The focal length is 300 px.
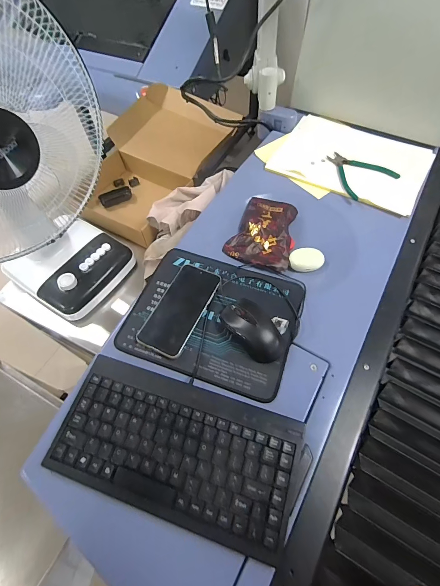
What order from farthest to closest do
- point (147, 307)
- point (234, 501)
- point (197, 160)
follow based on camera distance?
point (197, 160) > point (147, 307) > point (234, 501)

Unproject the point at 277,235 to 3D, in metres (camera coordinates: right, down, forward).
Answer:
(0.109, -0.110, 0.566)

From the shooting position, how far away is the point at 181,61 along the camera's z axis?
44.79 inches

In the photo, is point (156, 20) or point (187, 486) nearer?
point (187, 486)

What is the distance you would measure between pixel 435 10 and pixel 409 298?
1.958 ft

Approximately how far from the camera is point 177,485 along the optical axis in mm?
343

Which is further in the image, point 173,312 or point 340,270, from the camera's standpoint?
point 340,270

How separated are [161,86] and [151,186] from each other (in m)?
0.413

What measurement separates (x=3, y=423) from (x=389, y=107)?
46.26 inches

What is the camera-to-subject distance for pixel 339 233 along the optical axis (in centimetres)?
57.4

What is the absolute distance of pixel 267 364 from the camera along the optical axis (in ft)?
1.417

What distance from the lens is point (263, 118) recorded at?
0.738 meters

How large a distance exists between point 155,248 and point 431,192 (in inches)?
25.28

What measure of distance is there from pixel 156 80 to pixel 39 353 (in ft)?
4.206

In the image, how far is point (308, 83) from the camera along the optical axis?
0.723 metres

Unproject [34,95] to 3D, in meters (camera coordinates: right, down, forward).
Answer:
(-0.347, -0.369, 0.553)

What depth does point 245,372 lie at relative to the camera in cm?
43.1

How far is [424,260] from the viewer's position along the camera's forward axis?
0.535 metres

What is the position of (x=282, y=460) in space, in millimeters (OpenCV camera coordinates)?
(74, 198, 349)

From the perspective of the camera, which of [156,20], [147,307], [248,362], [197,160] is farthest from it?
[156,20]

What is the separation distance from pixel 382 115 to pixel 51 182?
32.48 inches

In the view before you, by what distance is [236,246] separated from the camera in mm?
560

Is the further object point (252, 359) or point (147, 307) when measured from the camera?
point (147, 307)
